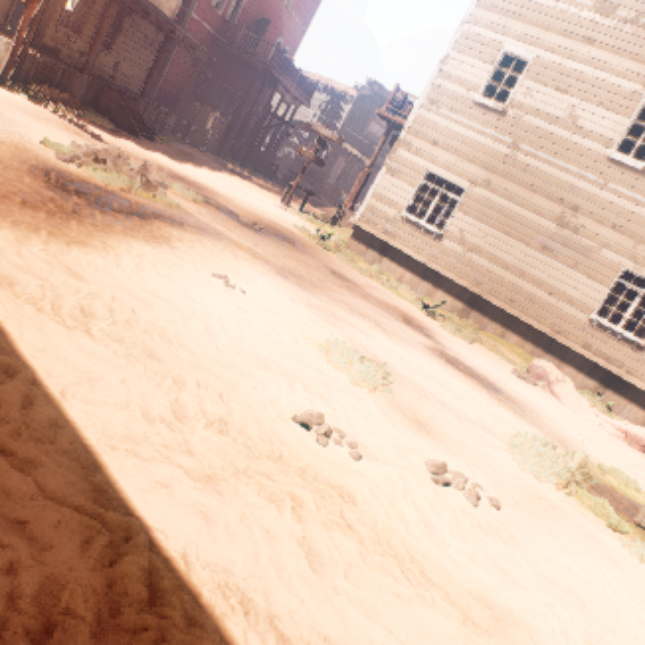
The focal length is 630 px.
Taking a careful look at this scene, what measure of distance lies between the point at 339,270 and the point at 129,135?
8791 mm

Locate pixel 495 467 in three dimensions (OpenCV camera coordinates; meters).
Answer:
(1.83, 1.54, 6.92)

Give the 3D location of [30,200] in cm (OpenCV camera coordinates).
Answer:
(-347, -145, 732)

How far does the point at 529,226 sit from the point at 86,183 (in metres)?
12.1

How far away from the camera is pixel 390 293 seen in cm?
1608

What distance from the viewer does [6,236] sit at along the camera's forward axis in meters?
5.78

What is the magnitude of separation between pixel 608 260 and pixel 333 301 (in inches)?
351

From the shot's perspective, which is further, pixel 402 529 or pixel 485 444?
pixel 485 444

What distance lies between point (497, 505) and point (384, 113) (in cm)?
2031

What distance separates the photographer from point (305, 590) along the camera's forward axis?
11.0 ft

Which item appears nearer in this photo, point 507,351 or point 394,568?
point 394,568

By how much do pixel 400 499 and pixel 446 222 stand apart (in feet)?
48.3

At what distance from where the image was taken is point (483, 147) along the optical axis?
18.0 m

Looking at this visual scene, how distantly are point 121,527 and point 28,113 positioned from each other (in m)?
12.9

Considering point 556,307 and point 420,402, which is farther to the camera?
point 556,307

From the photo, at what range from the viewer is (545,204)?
17.3m

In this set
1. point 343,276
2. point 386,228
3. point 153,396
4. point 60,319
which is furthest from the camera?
point 386,228

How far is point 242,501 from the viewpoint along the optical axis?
12.6 ft

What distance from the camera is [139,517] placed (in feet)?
10.4

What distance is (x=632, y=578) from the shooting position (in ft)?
19.5

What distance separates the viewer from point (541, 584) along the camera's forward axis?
4819mm

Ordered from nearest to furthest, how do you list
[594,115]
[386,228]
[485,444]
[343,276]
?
[485,444] → [343,276] → [594,115] → [386,228]

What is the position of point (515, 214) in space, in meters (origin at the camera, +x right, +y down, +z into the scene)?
(5.29, -3.02, 17.62)
